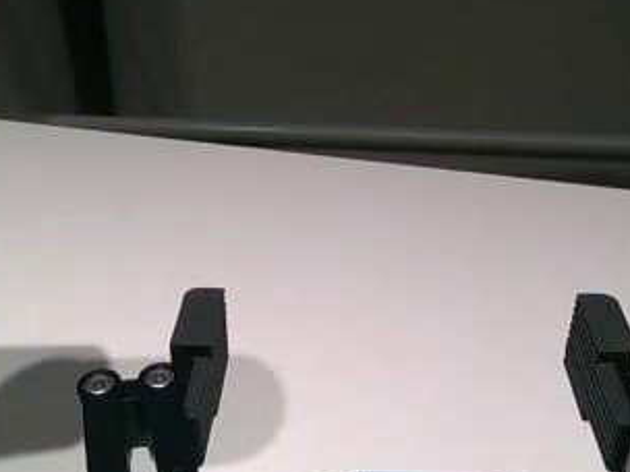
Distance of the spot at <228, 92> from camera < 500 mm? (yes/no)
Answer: No.
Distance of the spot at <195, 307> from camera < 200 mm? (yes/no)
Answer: Yes.
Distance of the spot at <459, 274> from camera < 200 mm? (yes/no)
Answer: No.
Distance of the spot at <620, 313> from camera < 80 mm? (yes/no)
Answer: No.
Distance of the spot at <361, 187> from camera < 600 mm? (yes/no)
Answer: Yes.
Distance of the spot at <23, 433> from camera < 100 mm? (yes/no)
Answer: No.
